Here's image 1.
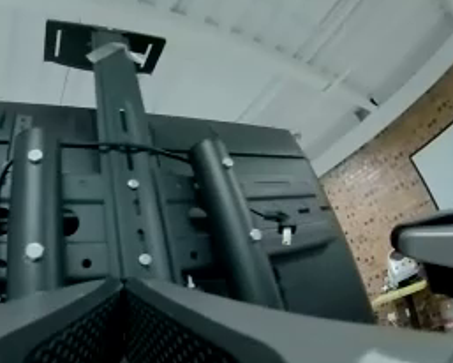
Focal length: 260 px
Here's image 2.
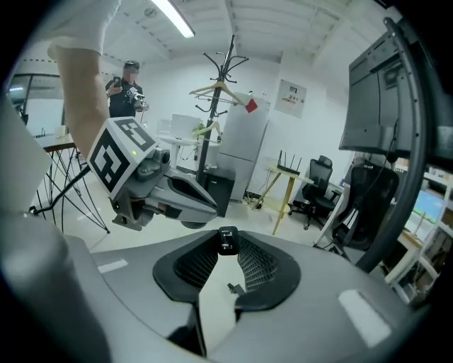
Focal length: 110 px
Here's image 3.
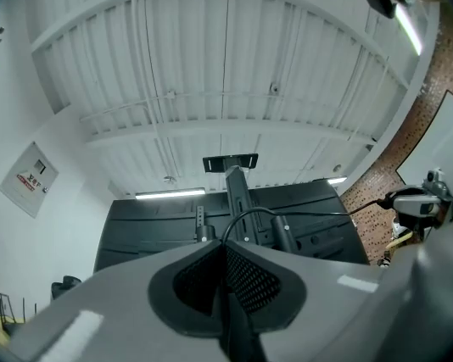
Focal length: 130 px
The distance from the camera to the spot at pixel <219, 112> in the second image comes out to 171.6 cm.
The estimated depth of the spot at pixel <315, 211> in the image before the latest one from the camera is 157.2 cm.
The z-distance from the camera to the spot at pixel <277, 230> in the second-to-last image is 121.9 cm.
